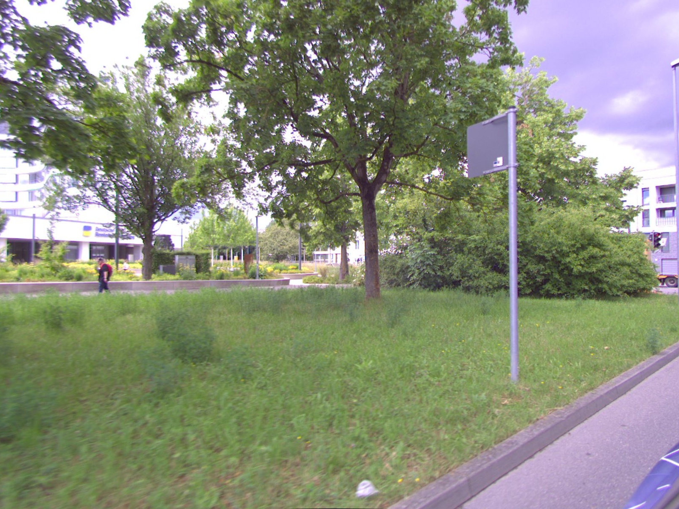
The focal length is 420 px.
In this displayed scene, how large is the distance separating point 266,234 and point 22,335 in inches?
1966

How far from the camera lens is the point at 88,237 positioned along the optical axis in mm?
53817

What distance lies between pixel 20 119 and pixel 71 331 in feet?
11.9

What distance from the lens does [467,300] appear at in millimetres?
11185

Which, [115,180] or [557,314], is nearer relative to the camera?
[557,314]

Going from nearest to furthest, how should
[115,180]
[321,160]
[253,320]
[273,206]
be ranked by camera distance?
[253,320]
[321,160]
[273,206]
[115,180]

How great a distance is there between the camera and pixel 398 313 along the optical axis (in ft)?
28.0

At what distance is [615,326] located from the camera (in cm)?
770

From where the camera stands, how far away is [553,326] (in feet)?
26.5

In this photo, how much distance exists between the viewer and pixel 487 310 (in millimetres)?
9473

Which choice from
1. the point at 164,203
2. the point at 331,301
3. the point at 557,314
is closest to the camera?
the point at 557,314

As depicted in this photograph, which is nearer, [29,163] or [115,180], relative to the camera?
[29,163]

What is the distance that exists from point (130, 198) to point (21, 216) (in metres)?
36.0

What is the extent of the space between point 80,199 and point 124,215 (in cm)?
200

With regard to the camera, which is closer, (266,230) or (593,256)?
(593,256)

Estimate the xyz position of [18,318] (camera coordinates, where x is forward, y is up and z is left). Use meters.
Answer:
(9.06, -1.33, 6.92)

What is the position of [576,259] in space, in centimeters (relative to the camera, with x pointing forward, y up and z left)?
(1504, -17, -843)

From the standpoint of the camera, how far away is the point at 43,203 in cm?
1933

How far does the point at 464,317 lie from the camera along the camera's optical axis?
8563mm

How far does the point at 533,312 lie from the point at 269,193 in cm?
910

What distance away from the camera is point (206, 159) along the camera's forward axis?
38.8ft

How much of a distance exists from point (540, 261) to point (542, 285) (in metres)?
1.01

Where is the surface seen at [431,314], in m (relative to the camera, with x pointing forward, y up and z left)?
(8.73, -1.20, -1.91)
